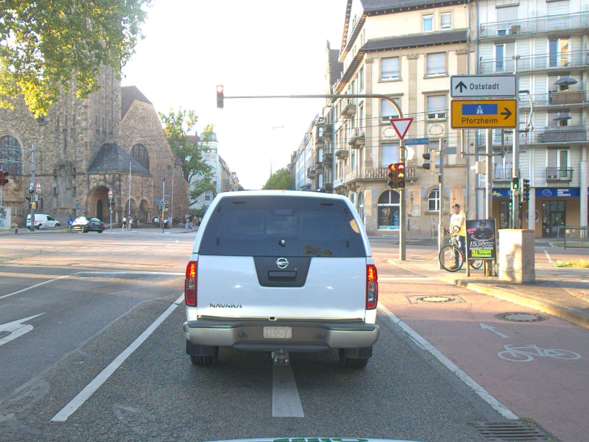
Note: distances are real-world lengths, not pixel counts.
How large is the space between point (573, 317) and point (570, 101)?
42270 mm

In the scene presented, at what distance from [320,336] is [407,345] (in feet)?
8.28

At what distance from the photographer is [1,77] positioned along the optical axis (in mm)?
25969

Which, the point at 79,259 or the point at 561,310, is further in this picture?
the point at 79,259

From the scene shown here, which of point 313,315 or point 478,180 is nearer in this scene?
point 313,315

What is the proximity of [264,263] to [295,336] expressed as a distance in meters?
0.67

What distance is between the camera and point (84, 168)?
76.6 m

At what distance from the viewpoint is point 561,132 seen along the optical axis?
46120mm

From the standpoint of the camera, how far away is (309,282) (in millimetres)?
5171

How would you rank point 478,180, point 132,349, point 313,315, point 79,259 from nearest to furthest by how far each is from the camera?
point 313,315 → point 132,349 → point 79,259 → point 478,180

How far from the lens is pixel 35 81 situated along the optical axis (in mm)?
25490

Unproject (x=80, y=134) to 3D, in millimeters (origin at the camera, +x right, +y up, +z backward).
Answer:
(-27729, 10628, -76716)

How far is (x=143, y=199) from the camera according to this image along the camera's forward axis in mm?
78834

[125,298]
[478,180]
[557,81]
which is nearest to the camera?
[125,298]

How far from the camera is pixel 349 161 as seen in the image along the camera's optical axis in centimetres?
6193

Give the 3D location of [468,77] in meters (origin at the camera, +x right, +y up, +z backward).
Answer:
(3.99, 3.13, -13.61)

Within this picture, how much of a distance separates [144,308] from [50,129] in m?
76.2

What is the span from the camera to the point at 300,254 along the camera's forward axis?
17.4ft

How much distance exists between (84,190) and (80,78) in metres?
56.9

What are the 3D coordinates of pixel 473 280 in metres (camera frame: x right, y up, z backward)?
(3.67, -1.17, -12.26)

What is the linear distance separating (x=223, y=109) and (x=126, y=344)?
16286 mm

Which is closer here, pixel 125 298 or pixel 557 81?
pixel 125 298

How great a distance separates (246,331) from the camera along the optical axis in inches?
206
